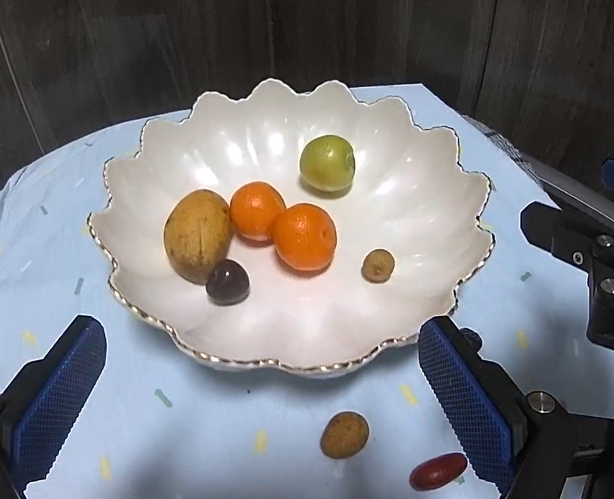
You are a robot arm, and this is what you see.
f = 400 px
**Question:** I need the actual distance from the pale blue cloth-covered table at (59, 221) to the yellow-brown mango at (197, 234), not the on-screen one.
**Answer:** ~16 cm.

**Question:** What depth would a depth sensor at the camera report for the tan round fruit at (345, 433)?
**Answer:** ~20 cm.

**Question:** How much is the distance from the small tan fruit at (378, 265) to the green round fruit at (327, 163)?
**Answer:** ~10 cm.

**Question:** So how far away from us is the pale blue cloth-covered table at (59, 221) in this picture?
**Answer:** ~32 cm.

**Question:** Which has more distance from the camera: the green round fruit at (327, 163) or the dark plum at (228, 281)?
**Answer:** The green round fruit.

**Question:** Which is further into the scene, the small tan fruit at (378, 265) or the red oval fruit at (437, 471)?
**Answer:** The small tan fruit.

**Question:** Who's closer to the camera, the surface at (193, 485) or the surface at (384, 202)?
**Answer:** The surface at (193, 485).

